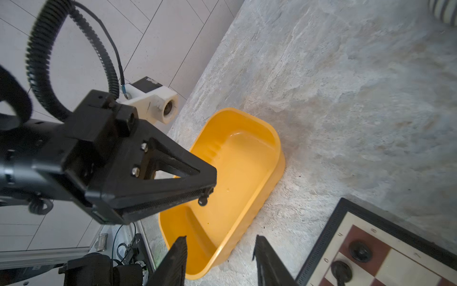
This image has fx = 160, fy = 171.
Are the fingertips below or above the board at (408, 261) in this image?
above
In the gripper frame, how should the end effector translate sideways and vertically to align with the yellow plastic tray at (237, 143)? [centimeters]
right: 3.8, then down: 4.2
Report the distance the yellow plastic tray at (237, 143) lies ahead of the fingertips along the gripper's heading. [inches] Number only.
9.4
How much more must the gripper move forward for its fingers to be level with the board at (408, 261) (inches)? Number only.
1.0
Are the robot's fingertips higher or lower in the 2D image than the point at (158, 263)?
higher
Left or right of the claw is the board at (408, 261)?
right
